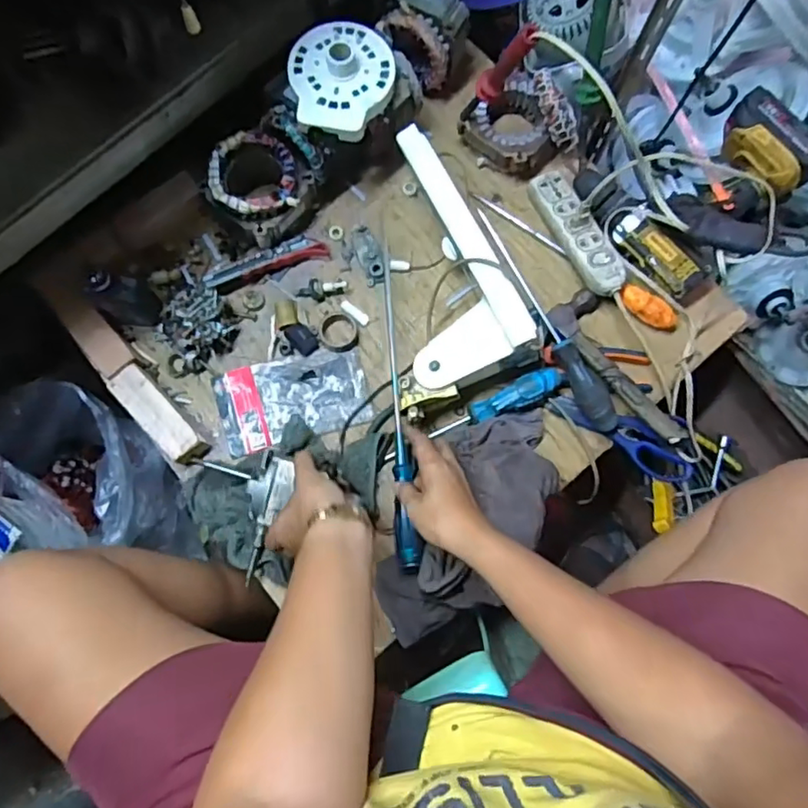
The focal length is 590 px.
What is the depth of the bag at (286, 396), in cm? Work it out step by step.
Endpoints: (219, 419), (366, 379)
Actual size ≈ 18.0 cm
Size in the image = √((366 - 219)² + (419 - 379)²) = 152 px
Depth = focal length · actual size / size in the image = 590 · 18.0 / 152 = 69.9 cm
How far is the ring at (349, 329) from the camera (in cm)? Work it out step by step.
Endpoints: (318, 332), (359, 332)
Actual size ≈ 4.9 cm
Size in the image = 359 - 318 = 41 px
Depth = focal length · actual size / size in the image = 590 · 4.9 / 41 = 70.5 cm
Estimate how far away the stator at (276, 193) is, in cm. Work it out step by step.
Endpoints: (216, 144), (297, 224)
Actual size ≈ 13.5 cm
Size in the image = √((297 - 216)² + (224 - 144)²) = 114 px
Depth = focal length · actual size / size in the image = 590 · 13.5 / 114 = 69.9 cm
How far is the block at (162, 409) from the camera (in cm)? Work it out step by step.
Endpoints: (123, 367), (204, 457)
Actual size ≈ 13.7 cm
Size in the image = √((204 - 123)² + (457 - 367)²) = 121 px
Depth = focal length · actual size / size in the image = 590 · 13.7 / 121 = 66.8 cm
